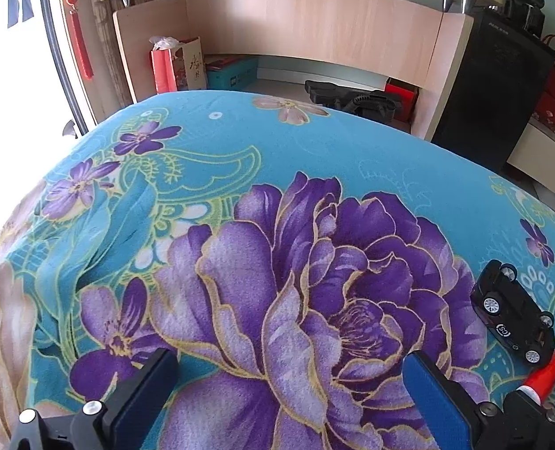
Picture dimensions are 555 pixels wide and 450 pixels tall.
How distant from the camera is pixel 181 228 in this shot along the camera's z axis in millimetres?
157

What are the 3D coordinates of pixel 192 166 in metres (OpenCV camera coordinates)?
(-0.064, -0.046, 0.197)

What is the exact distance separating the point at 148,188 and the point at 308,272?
0.424 feet

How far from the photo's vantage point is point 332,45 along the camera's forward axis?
3.299 ft

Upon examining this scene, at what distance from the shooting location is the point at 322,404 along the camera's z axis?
9.7cm

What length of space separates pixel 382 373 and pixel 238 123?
0.740 ft

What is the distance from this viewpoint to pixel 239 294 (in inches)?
5.16

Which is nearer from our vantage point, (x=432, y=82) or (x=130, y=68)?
(x=432, y=82)

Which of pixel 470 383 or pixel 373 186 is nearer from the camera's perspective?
pixel 470 383

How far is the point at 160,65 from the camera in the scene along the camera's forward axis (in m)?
0.936

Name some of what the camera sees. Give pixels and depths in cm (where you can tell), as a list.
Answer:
- car (513,315): 9.9 cm
- tube (546,375)

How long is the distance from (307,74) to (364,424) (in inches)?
61.34

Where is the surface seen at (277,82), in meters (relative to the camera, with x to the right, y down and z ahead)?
(-0.008, -0.827, 1.405)

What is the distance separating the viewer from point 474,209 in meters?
0.173

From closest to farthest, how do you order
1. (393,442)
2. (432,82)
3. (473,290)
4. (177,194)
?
(393,442) < (473,290) < (177,194) < (432,82)

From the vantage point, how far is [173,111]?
0.261 m

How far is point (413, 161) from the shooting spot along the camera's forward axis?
8.15 inches

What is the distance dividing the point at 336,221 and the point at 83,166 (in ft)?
0.757
